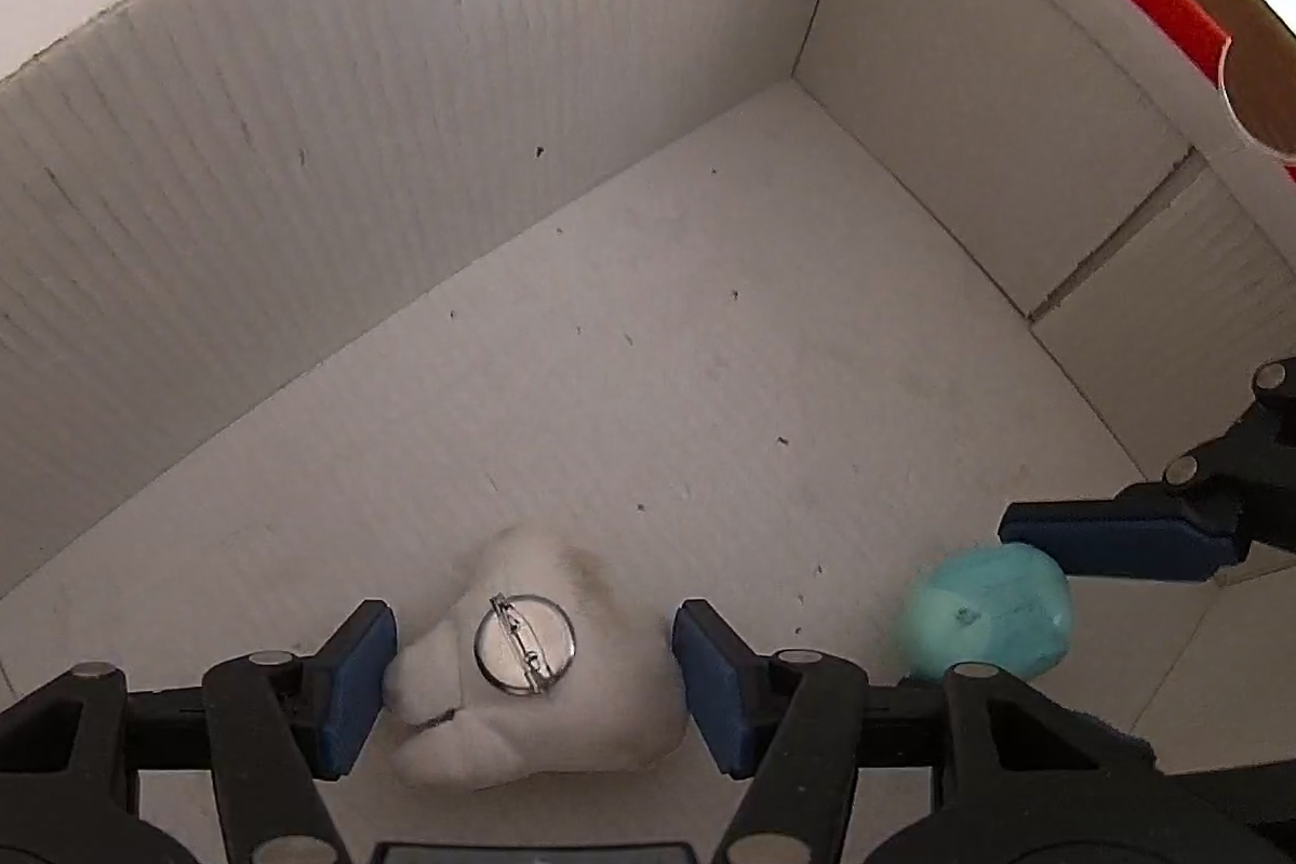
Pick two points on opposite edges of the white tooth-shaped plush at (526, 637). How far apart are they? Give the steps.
Physical size ≈ 4.6 cm
Edge pixels: (513, 528), (543, 771)
Size in the image = √((543 - 513)² + (771 - 528)²) = 245 px
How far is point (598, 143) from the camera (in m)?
0.187
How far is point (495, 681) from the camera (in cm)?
13.4
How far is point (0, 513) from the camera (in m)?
0.142
